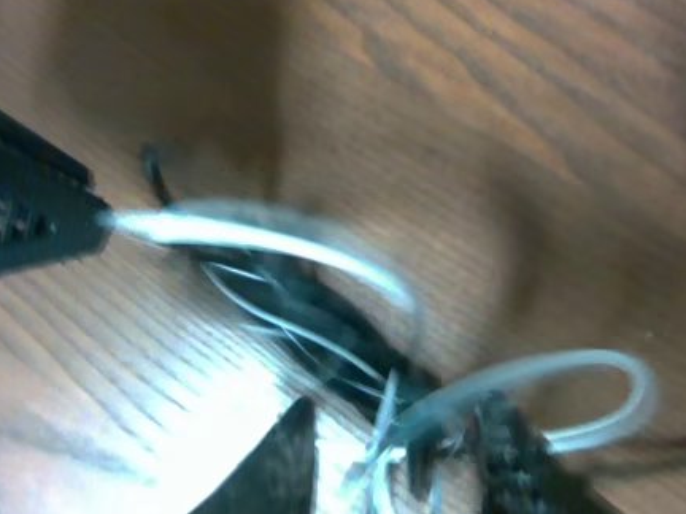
distance from camera to the surface at x=223, y=314?
1. 21.0 centimetres 2. 43.3 centimetres
1
What's the z-distance of the surface at x=586, y=448 from the camera?
1. 17.5 centimetres 2. 36.2 centimetres
1
What is the true 3D distance from the surface at x=583, y=440 to the surface at x=294, y=168?
1. 14.9 centimetres 2. 3.1 centimetres 3. 6.8 centimetres 4. 1.4 centimetres
1
whats closer to the camera the surface at x=294, y=168 or the surface at x=585, y=359
1. the surface at x=585, y=359 2. the surface at x=294, y=168
1
Please tell me the depth of the surface at x=207, y=457 as seen from the camera.
1. 39.1 centimetres 2. 20.7 centimetres
2
